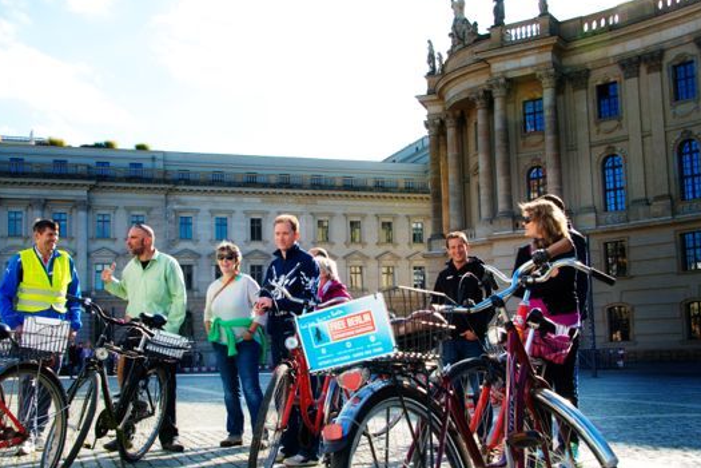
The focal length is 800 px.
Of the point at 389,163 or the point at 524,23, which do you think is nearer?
the point at 524,23

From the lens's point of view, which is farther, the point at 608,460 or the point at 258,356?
the point at 258,356

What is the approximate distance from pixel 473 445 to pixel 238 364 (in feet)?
15.8

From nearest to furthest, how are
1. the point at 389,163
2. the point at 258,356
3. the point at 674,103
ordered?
the point at 258,356
the point at 674,103
the point at 389,163

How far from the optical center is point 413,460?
4030 mm

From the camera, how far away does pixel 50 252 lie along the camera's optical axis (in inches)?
325

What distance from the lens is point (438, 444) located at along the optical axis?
4.09 meters

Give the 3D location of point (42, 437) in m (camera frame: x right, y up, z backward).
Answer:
(-2.35, -1.55, -6.02)

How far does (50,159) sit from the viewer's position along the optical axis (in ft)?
217

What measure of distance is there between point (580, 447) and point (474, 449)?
54cm

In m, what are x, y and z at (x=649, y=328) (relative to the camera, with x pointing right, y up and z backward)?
(13.92, -4.39, -37.62)

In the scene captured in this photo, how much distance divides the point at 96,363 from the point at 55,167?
62198 millimetres

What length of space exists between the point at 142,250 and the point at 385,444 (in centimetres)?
558

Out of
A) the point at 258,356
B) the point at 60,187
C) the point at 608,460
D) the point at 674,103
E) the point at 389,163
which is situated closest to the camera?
the point at 608,460

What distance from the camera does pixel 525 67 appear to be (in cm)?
4205

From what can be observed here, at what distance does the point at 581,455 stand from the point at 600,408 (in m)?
11.2

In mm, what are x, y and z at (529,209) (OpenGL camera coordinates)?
(1372, 189, -6188)

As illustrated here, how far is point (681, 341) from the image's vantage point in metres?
36.3

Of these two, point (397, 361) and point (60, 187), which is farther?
point (60, 187)

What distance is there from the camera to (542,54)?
41.6 m

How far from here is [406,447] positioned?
4.03 m

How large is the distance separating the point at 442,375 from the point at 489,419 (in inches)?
24.4

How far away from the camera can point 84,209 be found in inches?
2545
